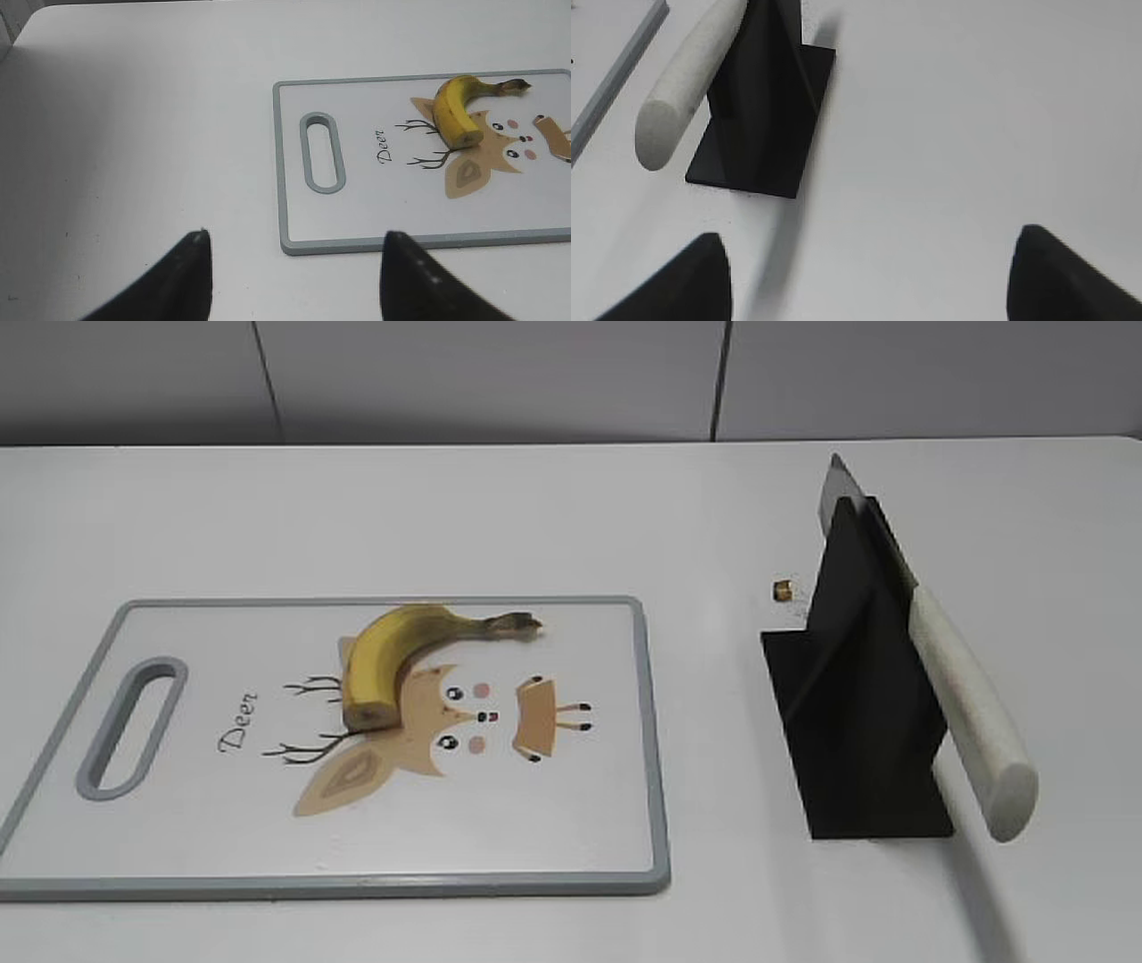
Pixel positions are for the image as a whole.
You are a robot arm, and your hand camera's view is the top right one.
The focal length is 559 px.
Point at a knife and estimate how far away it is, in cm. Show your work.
Location: (694, 64)
Opposite edges: (690, 32), (727, 53)
Apparent span = √((727 − 690)² + (53 − 32)²) = 43 px
Actual span ≈ 2.0 cm
Distance = focal length × actual span ÷ apparent span = 559 × 2.0 ÷ 43 = 26.0 cm
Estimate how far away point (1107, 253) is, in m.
0.386
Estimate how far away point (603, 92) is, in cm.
42.7
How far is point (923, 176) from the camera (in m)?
0.412
